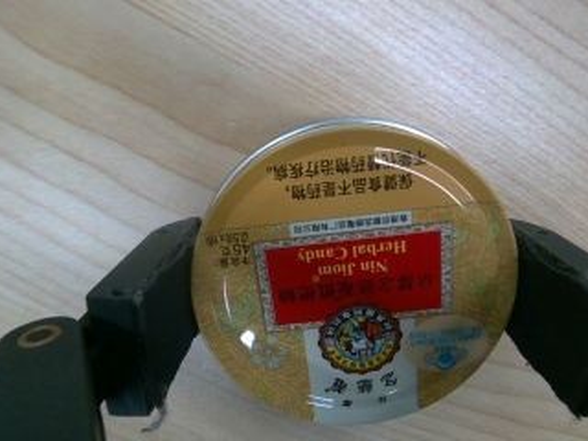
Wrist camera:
The round gold candy tin @ 353,276 appears at a camera distance of 7.1 cm.
The estimated distance from the round gold candy tin @ 353,276 to the spot at 572,65 is 7.5 cm.
From the lens, the spot at 412,215 is about 6.7 cm away.
The spot at 462,144 and the spot at 583,22 sit about 3.8 cm from each other.
The z-distance from the camera to the spot at 583,22 is 8.8 cm.
The estimated depth of the spot at 462,144 from the camera is 9.7 cm.
The distance between the lens and the spot at 357,318 is 7.3 cm.
The spot at 45,79 lies at roughly 9.6 cm from the camera.
